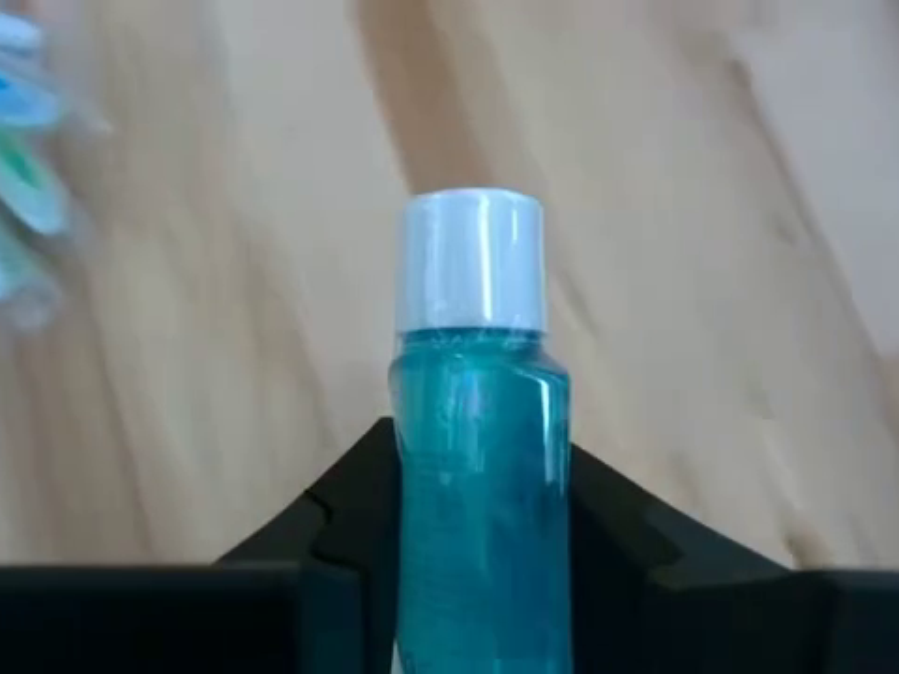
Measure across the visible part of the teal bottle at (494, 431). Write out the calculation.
True size ≈ 2.5 cm
Edges: (396, 433), (569, 430)
Apparent size = √((569 − 396)² + (433 − 430)²) = 173 px
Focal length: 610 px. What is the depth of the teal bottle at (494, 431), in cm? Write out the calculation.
Depth = focal length × true size / apparent size = 610 × 2.5 / 173 = 8.8 cm
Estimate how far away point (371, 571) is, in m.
0.06
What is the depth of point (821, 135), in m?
0.21
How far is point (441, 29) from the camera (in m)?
0.20
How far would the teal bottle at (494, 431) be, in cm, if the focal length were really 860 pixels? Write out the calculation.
Depth = focal length × true size / apparent size = 860 × 2.5 / 173 = 12.4 cm
